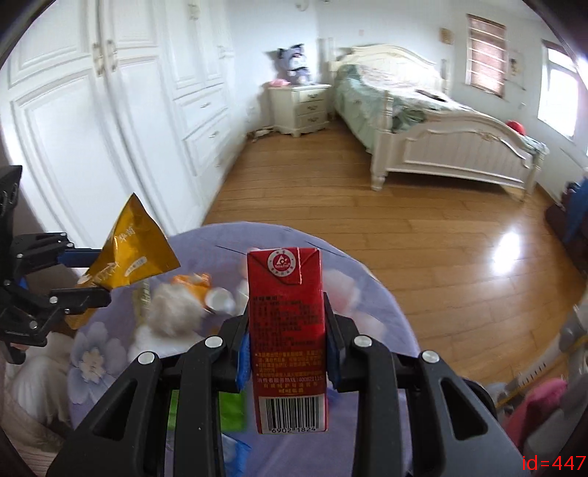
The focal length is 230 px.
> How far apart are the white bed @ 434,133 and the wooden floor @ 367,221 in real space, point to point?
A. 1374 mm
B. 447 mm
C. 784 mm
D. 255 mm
C
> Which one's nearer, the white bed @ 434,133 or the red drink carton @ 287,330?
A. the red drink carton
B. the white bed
A
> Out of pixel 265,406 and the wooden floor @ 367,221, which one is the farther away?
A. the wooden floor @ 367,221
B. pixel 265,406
A
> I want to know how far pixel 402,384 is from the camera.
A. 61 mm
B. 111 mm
A
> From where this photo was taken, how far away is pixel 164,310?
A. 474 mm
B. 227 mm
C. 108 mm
B
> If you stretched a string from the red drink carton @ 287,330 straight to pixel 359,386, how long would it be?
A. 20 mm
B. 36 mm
B
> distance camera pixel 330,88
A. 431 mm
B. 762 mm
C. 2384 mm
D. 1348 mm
C
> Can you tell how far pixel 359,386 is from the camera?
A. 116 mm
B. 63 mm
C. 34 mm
B
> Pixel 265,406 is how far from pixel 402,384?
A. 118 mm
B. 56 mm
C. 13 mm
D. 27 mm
B
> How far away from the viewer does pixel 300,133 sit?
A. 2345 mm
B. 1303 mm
A
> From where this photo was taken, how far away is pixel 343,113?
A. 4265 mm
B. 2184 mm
B
